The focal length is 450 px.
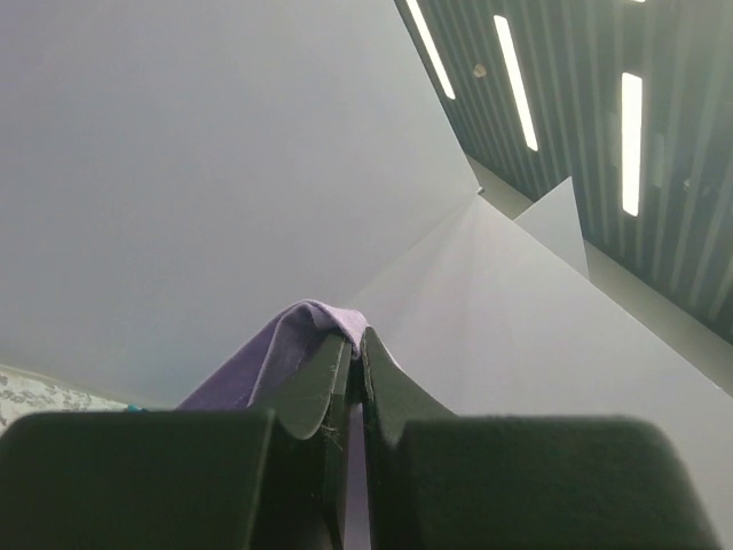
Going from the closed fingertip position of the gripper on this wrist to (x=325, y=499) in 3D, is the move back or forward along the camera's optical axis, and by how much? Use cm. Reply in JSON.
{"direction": "back", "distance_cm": 9.0}

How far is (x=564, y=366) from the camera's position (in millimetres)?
889

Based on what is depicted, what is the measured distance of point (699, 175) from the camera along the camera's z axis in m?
2.85

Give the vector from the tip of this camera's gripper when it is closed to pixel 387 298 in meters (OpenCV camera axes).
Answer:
(0.080, 0.032, 1.023)

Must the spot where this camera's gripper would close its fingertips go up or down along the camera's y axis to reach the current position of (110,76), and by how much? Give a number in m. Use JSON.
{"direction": "up", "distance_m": 0.316}

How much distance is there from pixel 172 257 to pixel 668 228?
3746 millimetres

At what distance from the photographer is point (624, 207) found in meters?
3.66

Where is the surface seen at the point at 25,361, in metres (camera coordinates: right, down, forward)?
(-0.640, 0.159, 0.856)

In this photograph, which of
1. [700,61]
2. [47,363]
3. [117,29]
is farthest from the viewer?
[700,61]

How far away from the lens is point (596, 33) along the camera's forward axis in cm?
278.3

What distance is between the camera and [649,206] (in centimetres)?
341.4

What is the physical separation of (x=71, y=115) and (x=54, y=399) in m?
0.54

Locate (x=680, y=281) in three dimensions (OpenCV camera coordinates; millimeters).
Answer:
(2680, 18, 3679)

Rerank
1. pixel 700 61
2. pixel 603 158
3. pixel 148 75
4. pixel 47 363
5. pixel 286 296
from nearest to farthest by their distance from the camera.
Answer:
pixel 148 75 < pixel 47 363 < pixel 286 296 < pixel 700 61 < pixel 603 158

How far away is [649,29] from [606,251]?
7.594 feet

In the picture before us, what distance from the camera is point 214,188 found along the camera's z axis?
844 mm

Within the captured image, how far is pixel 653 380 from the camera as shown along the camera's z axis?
2.659ft

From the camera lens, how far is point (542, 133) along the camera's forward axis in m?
3.88

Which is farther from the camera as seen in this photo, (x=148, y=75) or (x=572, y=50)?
(x=572, y=50)

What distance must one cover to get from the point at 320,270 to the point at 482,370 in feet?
1.46

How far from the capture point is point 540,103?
3645 millimetres

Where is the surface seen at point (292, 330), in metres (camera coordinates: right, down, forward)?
(-0.021, 0.017, 0.148)

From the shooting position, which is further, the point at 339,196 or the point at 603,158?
the point at 603,158

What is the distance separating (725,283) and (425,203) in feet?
10.99

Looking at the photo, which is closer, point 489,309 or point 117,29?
point 117,29

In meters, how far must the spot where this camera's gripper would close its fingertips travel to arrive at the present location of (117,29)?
0.69

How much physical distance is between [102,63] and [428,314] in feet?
2.65
